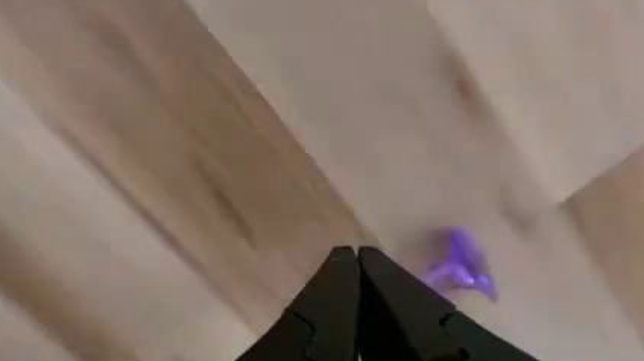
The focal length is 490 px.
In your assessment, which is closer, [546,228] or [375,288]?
[375,288]

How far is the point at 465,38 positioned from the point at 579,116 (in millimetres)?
36

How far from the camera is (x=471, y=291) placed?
0.137 meters

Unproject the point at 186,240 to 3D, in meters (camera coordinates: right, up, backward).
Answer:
(-0.035, -0.015, -0.124)

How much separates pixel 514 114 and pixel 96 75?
0.099 metres

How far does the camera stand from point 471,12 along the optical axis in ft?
0.372

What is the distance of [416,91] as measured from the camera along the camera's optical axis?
118mm

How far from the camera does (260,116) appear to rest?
11.6cm

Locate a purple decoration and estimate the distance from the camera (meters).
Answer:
(460, 264), 0.134 meters

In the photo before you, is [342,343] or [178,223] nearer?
[342,343]

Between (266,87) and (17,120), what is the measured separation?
0.189ft

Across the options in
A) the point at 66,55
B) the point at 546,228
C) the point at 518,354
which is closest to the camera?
the point at 518,354

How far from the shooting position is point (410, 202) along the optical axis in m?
0.127

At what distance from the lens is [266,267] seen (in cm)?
12.9

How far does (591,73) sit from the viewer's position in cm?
12.0

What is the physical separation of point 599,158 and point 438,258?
0.049m

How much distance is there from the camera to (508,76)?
0.390 ft

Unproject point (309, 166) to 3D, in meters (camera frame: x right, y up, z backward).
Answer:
(-0.003, 0.004, -0.121)
